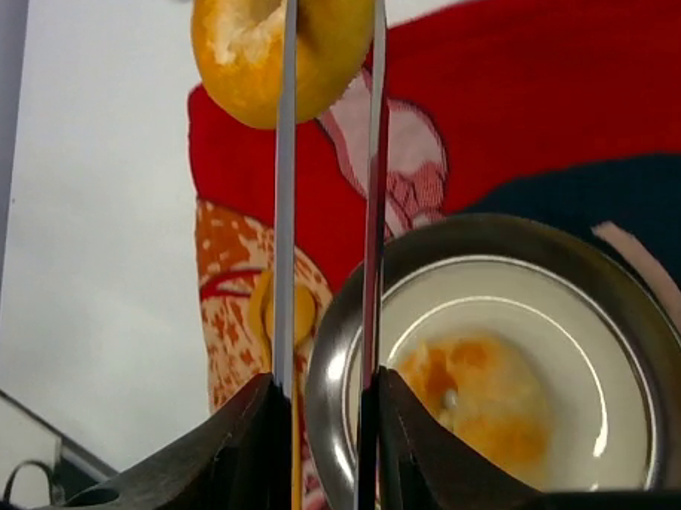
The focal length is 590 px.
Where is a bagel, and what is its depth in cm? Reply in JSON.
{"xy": [475, 382], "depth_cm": 29.8}
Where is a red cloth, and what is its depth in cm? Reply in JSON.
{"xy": [650, 48], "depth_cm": 27.8}
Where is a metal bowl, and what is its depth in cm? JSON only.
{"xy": [534, 253], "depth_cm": 29.4}
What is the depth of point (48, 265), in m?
0.60
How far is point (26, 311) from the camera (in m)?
0.63
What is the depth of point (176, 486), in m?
0.08
